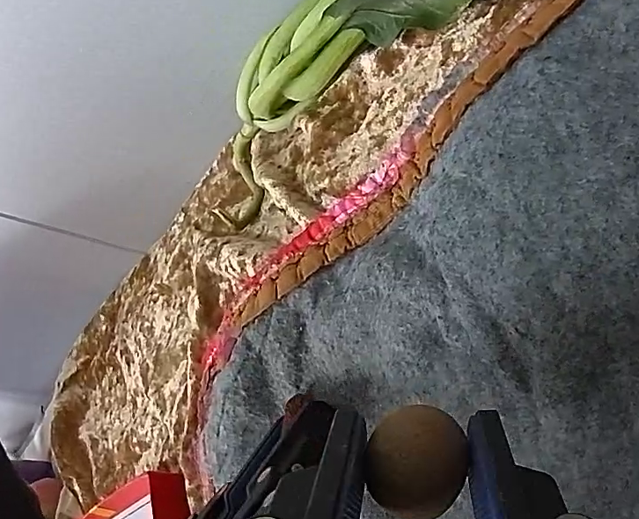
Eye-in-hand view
What's the range from the camera to pixel (169, 342)? Answer in centimetres. Number only.

36.1

How far do you reckon pixel (523, 274) is from pixel (169, 342)? Answer in centimetres. Number only.

27.4

Pixel (166, 34) is how far from pixel (209, 251)? Answer in centimetres. Number only.

12.9

